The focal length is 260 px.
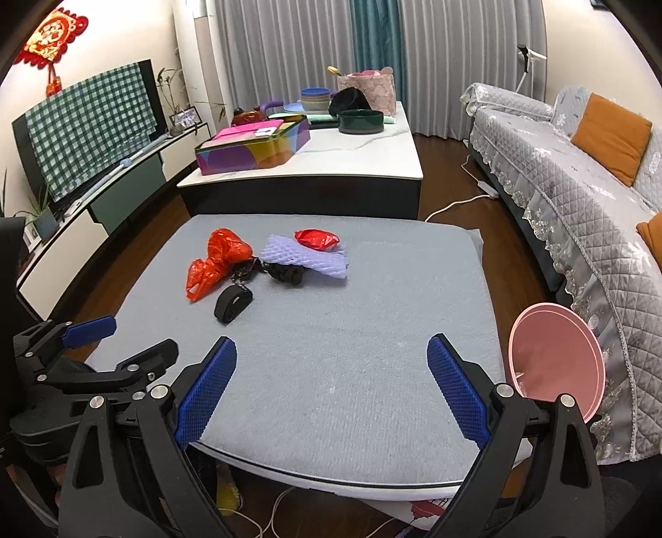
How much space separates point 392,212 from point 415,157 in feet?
0.504

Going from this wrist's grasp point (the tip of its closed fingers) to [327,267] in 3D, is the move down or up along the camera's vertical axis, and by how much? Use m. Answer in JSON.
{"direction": "up", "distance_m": 0.042}

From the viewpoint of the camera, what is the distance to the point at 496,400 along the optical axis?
0.062 meters

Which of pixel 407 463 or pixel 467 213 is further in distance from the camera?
pixel 467 213

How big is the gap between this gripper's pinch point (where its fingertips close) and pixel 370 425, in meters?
0.183

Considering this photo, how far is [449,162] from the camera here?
1.483 meters

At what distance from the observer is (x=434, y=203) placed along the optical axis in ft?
3.636

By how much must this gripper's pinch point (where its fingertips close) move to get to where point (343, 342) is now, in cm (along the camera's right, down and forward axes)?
(1.6, 5.6, 19.5)

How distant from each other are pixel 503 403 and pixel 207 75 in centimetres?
231.3

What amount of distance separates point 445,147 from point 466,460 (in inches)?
81.94

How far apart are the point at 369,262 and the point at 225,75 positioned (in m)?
2.166

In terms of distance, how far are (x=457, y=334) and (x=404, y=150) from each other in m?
0.439

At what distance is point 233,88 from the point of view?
70.68 inches

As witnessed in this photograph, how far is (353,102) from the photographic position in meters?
0.696

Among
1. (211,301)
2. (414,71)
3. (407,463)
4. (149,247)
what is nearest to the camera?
(407,463)

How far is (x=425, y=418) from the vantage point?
0.241 metres

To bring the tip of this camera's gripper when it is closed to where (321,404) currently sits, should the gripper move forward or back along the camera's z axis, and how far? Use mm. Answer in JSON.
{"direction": "forward", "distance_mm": 139}

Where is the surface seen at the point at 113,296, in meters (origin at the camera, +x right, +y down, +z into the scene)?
(-1.050, 0.116, 0.886)

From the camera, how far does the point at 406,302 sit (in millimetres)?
359

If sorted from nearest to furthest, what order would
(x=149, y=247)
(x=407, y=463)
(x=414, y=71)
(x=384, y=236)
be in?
(x=407, y=463)
(x=384, y=236)
(x=149, y=247)
(x=414, y=71)

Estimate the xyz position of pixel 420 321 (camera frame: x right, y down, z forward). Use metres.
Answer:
(0.125, 0.069, 0.334)

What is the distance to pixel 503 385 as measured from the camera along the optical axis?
0.067 meters

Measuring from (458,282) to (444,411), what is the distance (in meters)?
0.211

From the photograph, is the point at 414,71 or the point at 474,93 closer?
the point at 474,93

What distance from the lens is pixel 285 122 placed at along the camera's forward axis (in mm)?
609

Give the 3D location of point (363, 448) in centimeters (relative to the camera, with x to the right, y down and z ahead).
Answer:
(3.5, 19.2, 22.6)

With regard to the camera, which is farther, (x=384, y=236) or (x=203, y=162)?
(x=203, y=162)
